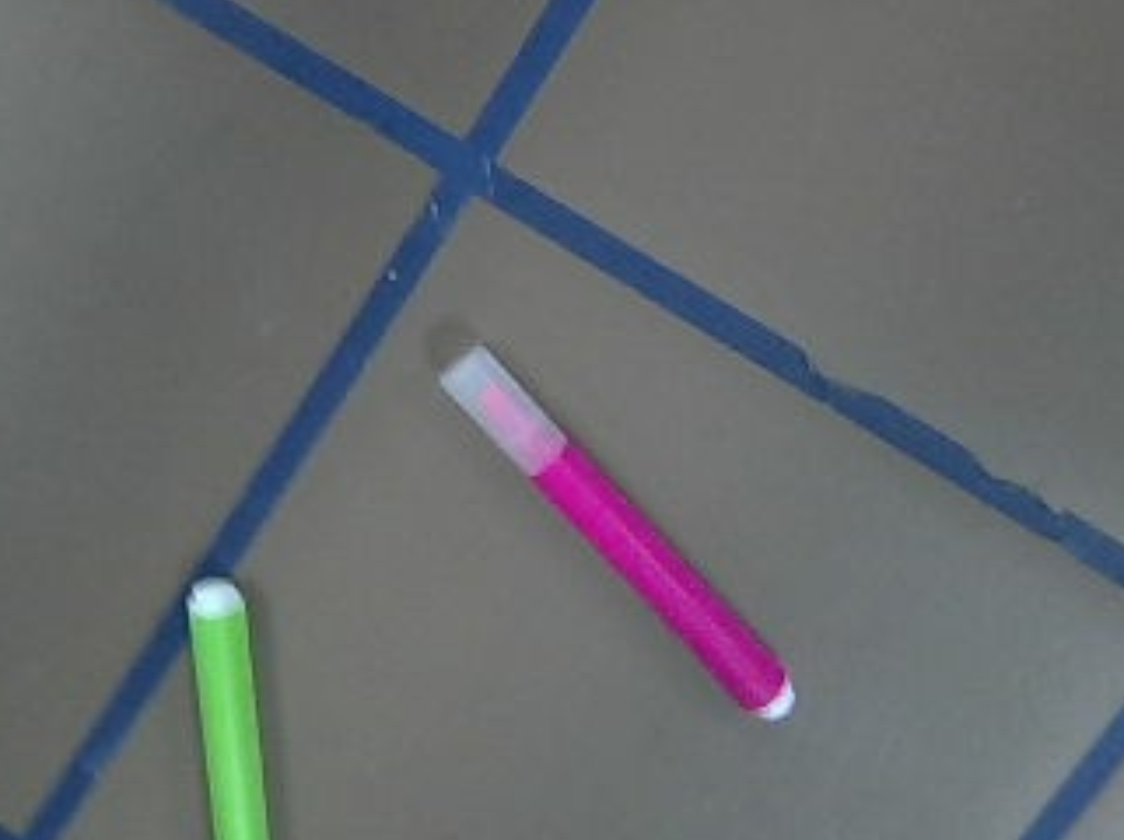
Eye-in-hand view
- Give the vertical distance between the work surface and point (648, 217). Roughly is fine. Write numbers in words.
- Zero centimetres
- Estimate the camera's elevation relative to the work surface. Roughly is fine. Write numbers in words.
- Forty-three centimetres
